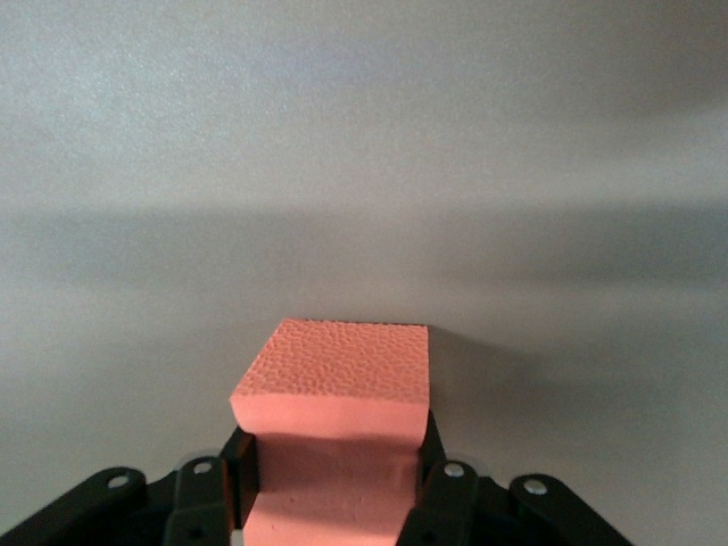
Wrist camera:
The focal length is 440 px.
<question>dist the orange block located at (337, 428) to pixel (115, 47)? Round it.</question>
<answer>About 15 cm</answer>
